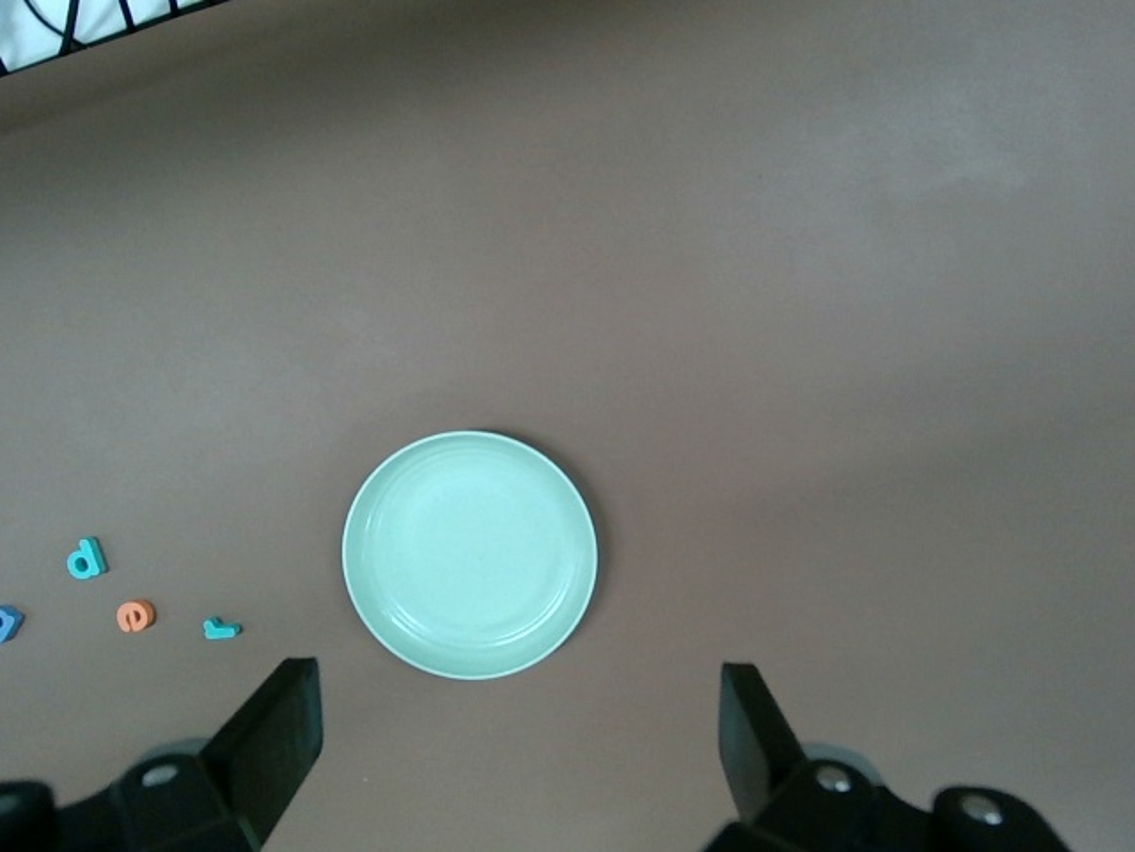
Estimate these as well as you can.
- Any idea how wide the blue plate @ (x=470, y=554) is? Reply in plain English.
- The width of the blue plate @ (x=470, y=554) is 199 millimetres.
- Tell me the distance from the viewpoint to the blue plate @ (x=470, y=554). Reply in plain English.
- The blue plate @ (x=470, y=554) sits 554 millimetres from the camera.
